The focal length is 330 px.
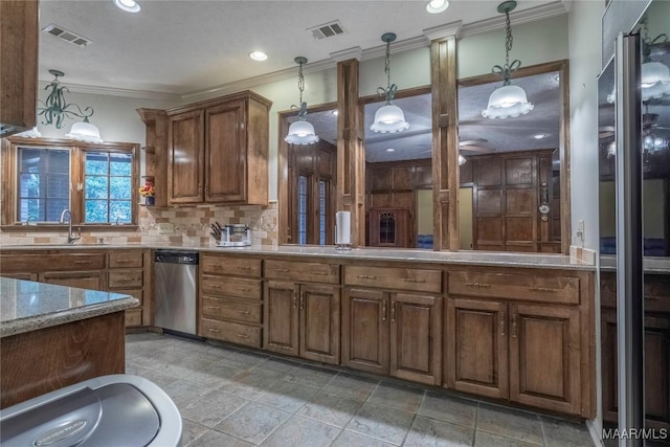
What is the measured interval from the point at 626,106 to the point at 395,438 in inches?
70.4

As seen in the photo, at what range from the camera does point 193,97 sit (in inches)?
161

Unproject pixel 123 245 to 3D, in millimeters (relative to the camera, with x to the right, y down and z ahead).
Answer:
(-2288, 237, 3520)

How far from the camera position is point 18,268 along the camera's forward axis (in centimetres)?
310

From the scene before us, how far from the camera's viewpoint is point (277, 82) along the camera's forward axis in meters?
3.54

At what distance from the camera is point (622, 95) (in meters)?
1.15

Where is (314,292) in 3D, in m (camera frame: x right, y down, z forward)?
(-0.16, 0.53, 2.53)

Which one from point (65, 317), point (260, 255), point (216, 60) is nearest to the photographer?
point (65, 317)

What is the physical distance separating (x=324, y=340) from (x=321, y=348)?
0.06 m

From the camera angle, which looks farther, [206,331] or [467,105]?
[467,105]

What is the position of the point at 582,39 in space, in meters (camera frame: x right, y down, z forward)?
(1.51, -1.13, 1.99)

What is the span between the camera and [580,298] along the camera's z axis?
179 cm

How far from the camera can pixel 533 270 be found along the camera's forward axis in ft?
6.21

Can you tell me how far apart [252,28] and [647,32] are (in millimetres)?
2597

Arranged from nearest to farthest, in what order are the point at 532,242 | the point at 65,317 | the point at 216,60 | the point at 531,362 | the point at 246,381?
the point at 65,317, the point at 531,362, the point at 246,381, the point at 216,60, the point at 532,242

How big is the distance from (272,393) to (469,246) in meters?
5.29

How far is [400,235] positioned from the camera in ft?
22.9

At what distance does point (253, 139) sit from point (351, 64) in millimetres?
1210

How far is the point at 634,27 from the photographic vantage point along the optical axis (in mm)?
1114

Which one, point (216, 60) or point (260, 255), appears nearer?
point (260, 255)

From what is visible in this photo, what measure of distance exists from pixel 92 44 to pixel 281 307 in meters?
2.95

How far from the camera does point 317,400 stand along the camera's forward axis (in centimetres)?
209

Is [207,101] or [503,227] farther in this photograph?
[503,227]
